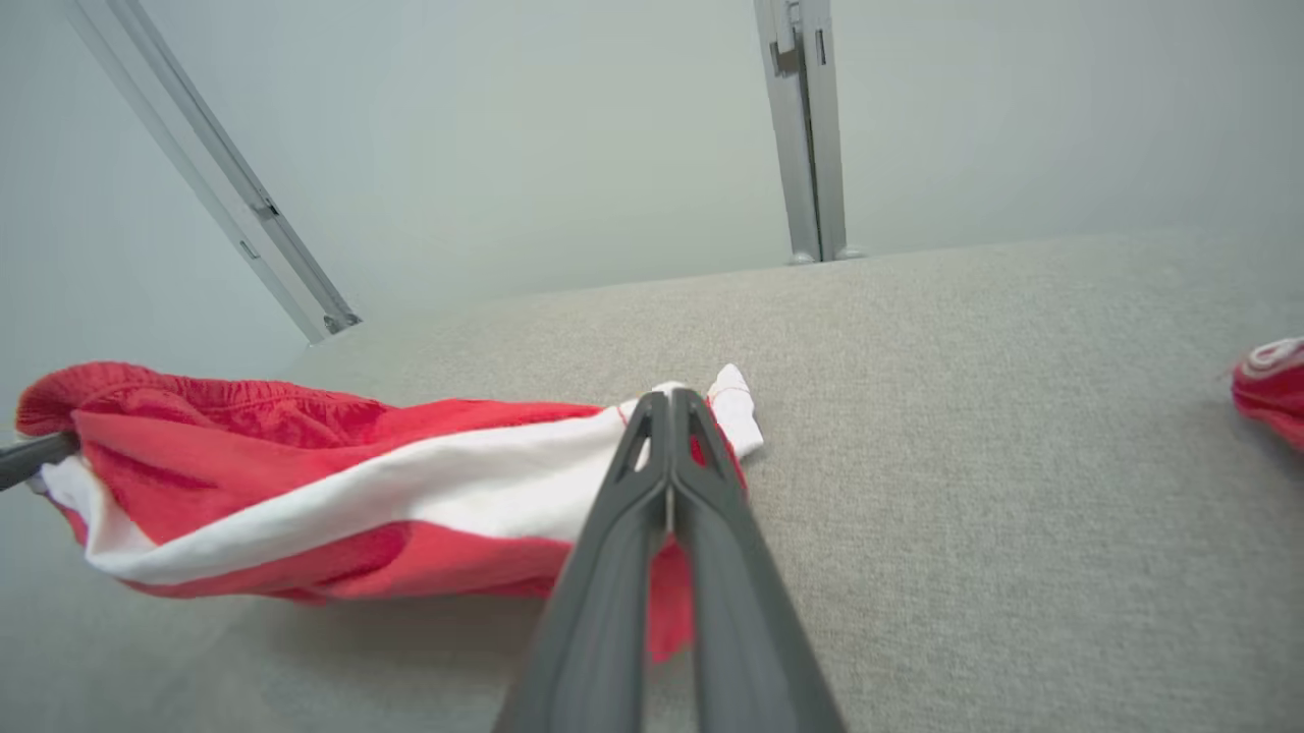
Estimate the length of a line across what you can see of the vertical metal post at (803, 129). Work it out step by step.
Actual span ≈ 7.4 cm
Opposite edges: (775, 132), (839, 126)
Span in the image = sqrt((839 - 775)^2 + (132 - 126)^2) = 64 px
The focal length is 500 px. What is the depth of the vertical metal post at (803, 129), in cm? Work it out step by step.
Depth = focal length * actual span / span in the image = 500 * 7.4 / 64 = 57.8 cm
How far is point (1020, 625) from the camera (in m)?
0.162
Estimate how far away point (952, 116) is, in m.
0.544
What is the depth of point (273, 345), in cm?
92.0
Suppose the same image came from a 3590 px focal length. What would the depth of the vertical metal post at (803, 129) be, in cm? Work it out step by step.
Depth = focal length * actual span / span in the image = 3590 * 7.4 / 64 = 415.1 cm
